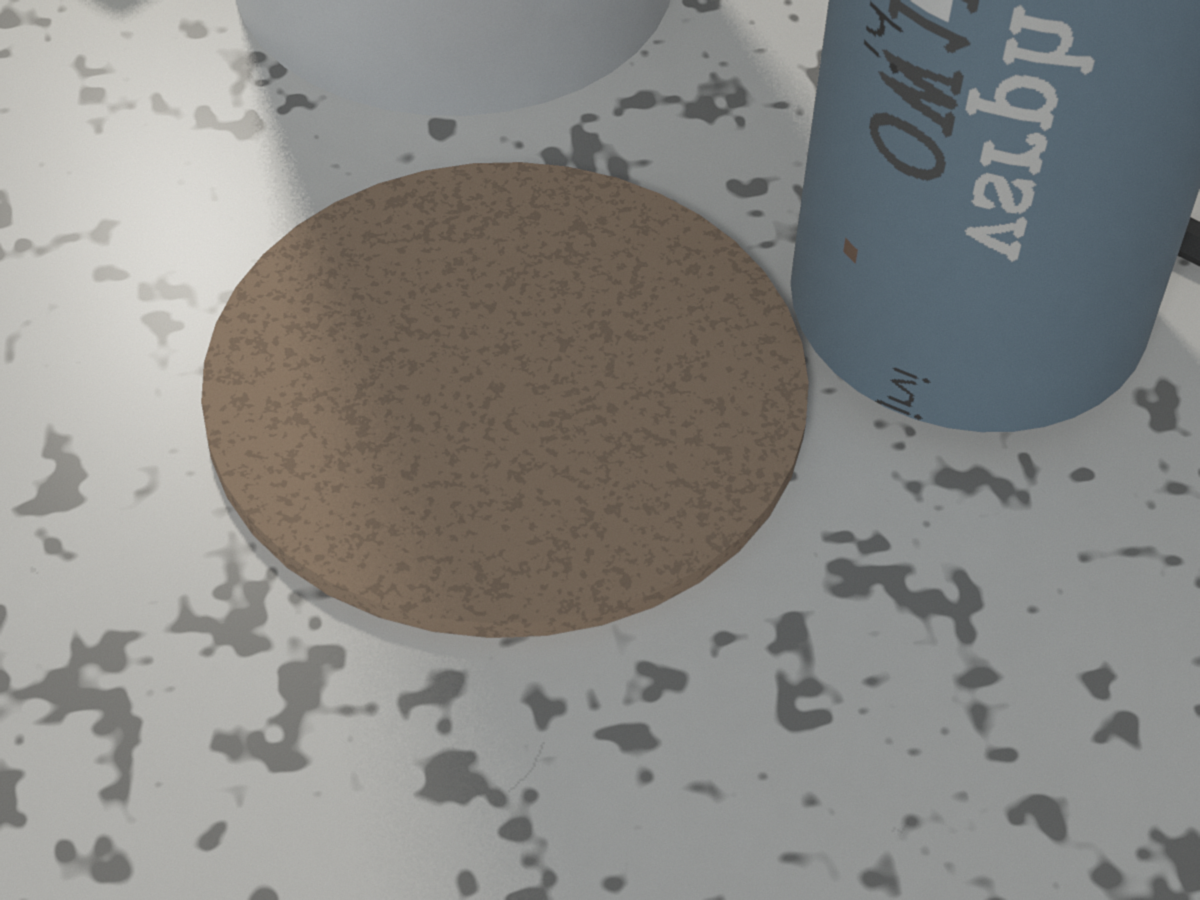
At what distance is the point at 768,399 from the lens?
357 mm

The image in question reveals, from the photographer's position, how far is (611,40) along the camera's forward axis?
15.96 inches

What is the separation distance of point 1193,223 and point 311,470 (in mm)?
161

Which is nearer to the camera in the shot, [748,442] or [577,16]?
[748,442]

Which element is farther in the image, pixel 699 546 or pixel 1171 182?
pixel 699 546

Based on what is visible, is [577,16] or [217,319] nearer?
[217,319]

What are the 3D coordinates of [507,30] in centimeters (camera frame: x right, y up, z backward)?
(-1.7, 7.6, -38.9)

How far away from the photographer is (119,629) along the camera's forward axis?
330mm

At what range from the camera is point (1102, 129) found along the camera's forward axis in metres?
0.300

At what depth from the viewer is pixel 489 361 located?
36.0 cm

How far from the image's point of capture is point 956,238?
319 mm

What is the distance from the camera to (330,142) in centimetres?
39.8

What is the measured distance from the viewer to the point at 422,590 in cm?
33.1

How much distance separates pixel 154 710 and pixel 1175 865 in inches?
5.92

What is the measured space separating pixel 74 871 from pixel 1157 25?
0.188m

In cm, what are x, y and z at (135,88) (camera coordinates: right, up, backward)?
(-8.7, 6.8, -40.6)

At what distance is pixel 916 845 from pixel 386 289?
132 mm
